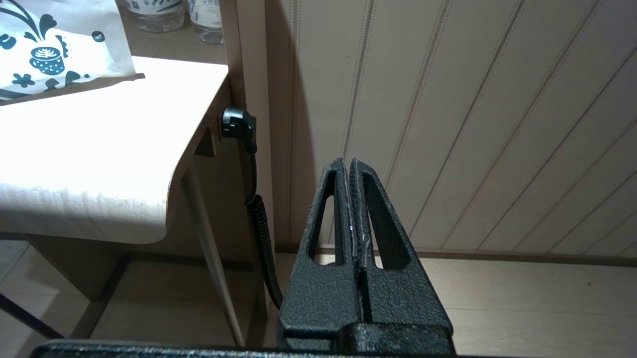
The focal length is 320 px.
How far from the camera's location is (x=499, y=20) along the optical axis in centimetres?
53.4

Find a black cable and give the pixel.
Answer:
[259, 224]

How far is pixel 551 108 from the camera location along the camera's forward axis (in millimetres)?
664

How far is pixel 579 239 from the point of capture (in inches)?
41.18

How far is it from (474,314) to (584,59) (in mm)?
730

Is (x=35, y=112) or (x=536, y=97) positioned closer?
(x=35, y=112)

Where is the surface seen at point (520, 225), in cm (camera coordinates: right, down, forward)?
(60.7, 14.2, 98.4)

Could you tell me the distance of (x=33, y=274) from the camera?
96.7 centimetres

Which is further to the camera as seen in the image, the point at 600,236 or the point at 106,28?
the point at 600,236

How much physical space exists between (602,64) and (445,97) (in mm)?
282

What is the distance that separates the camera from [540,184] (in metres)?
0.842

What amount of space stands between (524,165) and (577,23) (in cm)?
34.4

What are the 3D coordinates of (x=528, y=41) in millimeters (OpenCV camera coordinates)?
(362, -243, 562)

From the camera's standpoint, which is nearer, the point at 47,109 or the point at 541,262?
the point at 47,109

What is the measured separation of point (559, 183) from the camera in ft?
2.751

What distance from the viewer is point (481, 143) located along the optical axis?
2.418ft

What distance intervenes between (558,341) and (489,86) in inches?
31.42

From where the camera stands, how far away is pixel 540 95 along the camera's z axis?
64.0 cm
